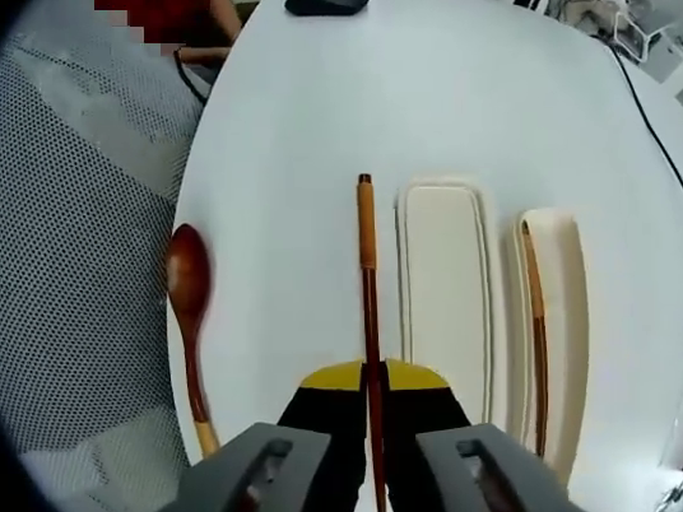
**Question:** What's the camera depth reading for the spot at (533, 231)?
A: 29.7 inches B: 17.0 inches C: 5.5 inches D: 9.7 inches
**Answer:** C

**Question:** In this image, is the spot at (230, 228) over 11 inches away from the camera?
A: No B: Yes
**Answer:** A

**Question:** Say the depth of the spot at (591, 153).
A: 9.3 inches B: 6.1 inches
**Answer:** B

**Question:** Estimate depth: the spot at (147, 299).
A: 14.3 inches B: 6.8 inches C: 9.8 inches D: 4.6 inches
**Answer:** B

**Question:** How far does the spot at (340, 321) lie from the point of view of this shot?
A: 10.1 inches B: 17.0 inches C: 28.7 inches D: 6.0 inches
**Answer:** D

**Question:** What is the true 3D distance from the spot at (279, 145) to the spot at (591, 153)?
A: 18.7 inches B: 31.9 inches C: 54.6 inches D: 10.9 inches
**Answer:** D

